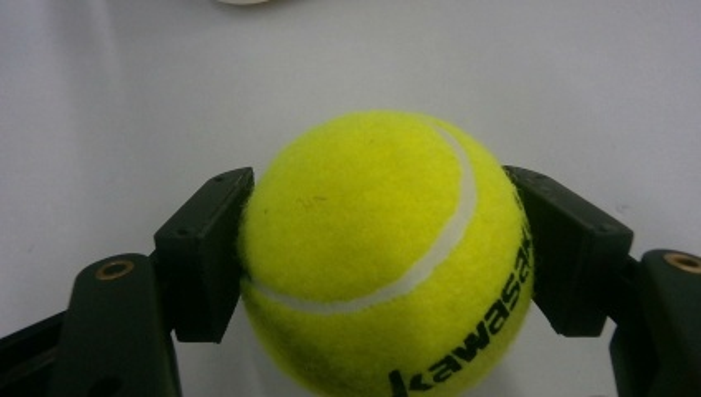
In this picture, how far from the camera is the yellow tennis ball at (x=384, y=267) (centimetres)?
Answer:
It's about 6.3cm away.
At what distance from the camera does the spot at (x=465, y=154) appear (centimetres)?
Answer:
Looks like 7.4cm.
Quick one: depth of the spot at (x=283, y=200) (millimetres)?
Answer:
77mm, roughly.
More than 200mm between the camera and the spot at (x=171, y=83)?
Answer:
No.
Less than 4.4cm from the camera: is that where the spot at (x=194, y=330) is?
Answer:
No.
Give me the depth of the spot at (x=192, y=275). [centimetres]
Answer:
7.0cm, roughly.
